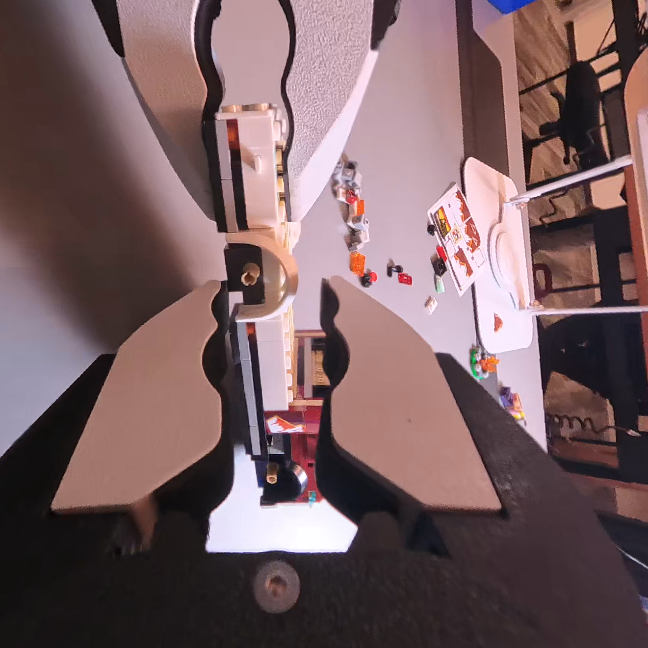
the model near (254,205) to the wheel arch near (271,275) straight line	0.023m
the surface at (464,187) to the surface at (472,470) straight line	0.453m
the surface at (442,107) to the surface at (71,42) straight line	0.383m
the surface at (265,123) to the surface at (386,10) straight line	0.043m
